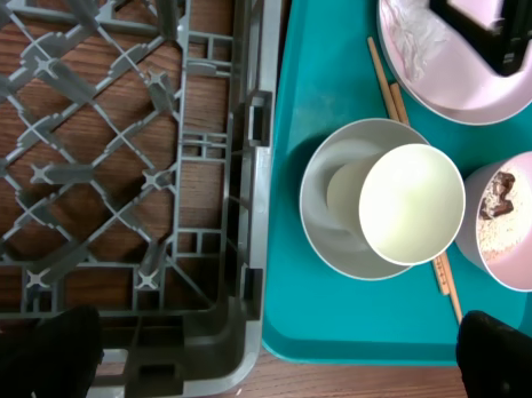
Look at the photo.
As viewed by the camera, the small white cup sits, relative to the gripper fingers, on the right.
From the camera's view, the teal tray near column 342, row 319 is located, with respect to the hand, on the right.
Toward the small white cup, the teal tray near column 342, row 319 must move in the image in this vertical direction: up.
